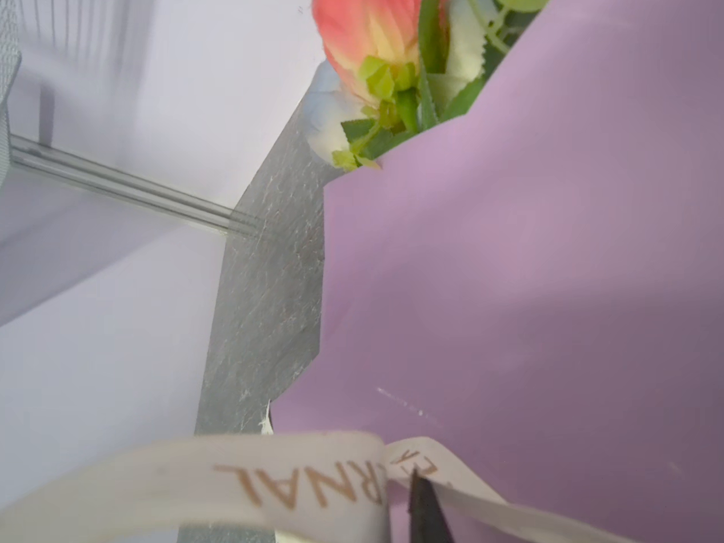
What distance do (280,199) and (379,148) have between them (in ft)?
1.03

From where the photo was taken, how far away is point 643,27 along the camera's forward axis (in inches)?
3.06

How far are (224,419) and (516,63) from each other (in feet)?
1.49

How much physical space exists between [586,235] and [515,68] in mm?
46

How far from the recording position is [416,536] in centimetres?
7.2

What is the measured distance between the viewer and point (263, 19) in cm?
43.2

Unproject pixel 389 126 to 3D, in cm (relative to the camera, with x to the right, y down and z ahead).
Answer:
(1.3, -5.8, 16.5)

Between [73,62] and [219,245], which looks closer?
[73,62]

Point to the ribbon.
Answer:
[304,484]

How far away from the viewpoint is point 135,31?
1.499ft

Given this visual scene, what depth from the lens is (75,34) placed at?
467 millimetres

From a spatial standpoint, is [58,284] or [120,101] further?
[58,284]

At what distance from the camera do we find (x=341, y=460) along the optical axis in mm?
87

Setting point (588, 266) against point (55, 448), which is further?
point (55, 448)

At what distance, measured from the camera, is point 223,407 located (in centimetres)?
46.3

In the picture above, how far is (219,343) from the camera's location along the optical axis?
1.827 feet

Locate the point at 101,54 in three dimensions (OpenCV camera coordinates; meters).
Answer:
(-0.301, -0.237, 0.484)

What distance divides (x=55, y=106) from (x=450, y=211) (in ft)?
2.10
